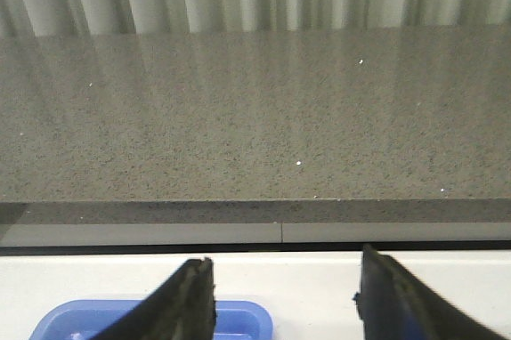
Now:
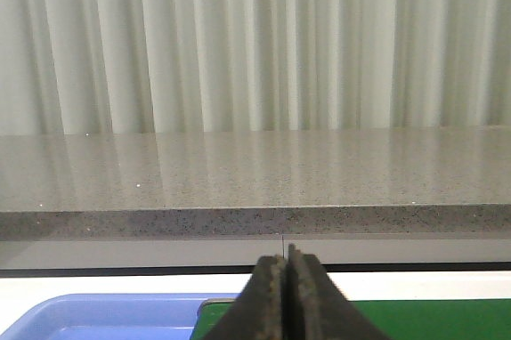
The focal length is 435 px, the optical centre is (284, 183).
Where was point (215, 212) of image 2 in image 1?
[211, 204]
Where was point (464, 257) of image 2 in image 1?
[462, 240]
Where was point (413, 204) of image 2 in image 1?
[417, 197]
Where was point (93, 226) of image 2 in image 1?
[86, 215]
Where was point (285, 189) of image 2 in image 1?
[283, 163]
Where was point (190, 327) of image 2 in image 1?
hidden
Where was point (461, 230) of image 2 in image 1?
[463, 220]
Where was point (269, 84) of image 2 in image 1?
out of view
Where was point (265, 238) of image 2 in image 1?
[263, 224]
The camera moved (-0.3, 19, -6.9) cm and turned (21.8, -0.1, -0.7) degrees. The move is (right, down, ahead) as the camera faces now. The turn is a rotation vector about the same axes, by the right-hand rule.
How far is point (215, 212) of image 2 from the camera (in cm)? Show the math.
In image 1: (211, 204)
Lens distortion: small
With the camera's turn undone = (211, 204) rotated by (-21.8, 0.1, 0.7) degrees = (203, 381)
Parallax in y = 381 - 212 = 169 px
Pixels from centre = 381 - 183 = 198 px
Depth = (focal length * move down - pixels from centre * move ahead) / parallax = (435 * 19 - 198 * (-6.9)) / 169 = (8265 - (-1366.2)) / 169 = 9631.2 / 169 = 57.0 cm
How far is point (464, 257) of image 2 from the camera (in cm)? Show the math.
In image 1: (462, 240)
Lens distortion: small
With the camera's turn undone = (462, 240) rotated by (-21.8, 0.1, 0.7) degrees = (486, 430)
Parallax in y = 430 - 257 = 173 px
Pixels from centre = 430 - 183 = 247 px
Depth = (focal length * move down - pixels from centre * move ahead) / parallax = (435 * 19 - 247 * (-6.9)) / 173 = (8265 - (-1704.3)) / 173 = 9969.3 / 173 = 57.6 cm
